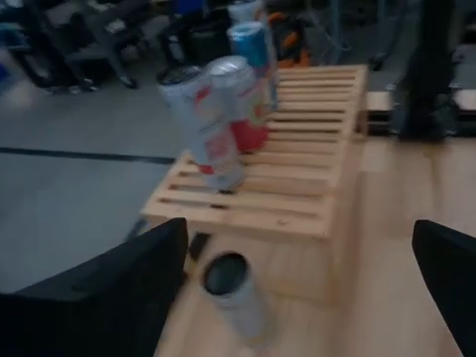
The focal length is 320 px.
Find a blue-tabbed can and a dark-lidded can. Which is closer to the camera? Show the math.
Blue-tabbed can: pixel (248, 38), depth ~ 44.8 cm
Dark-lidded can: pixel (230, 286), depth ~ 33.7 cm
Comparison: 33.7 < 44.8
Answer: dark-lidded can
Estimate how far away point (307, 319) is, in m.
0.446
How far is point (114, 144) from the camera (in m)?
2.656
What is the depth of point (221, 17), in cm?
309.3
